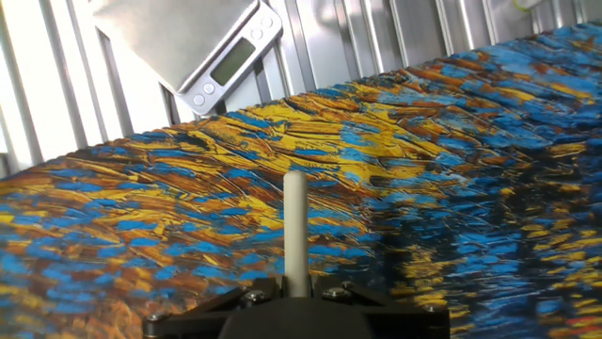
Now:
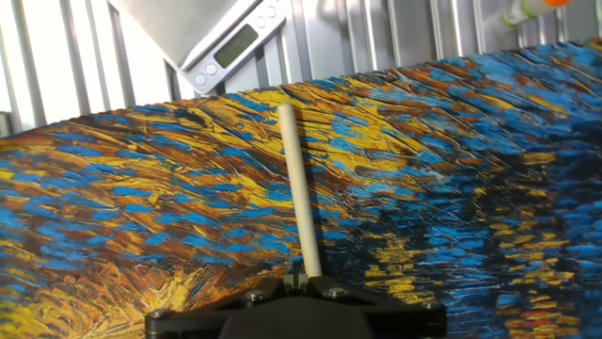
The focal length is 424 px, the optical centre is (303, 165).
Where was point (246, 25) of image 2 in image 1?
[242, 39]
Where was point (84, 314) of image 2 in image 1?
out of view
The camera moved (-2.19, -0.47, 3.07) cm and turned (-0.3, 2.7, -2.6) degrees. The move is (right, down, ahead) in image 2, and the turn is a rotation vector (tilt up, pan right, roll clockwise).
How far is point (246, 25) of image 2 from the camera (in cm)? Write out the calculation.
Same point in image 1: (242, 39)
Lens distortion: small
With the camera's turn undone = (242, 39) rotated by (0.3, -2.7, 2.6) degrees = (227, 32)
Disparity in x = 227 - 246 = -19 px
Pixels from centre = 227 - 303 = -76 px
Depth = (focal length * move right - pixels from centre * move ahead) / disparity = (424 * (-2.19) - (-76) * 3.07) / (-19) = (-928.56 - (-233.32)) / (-19) = -695.24 / (-19) = 36.6 cm
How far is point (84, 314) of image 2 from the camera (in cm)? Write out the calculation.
Same point in image 1: out of view, so can't triangulate
Depth ≈ 37.7 cm
